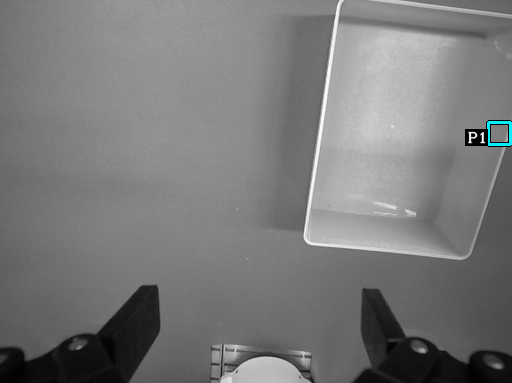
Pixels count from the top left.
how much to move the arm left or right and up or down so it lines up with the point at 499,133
281 mm to the right, 74 mm up
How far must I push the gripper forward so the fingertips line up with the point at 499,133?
276 mm
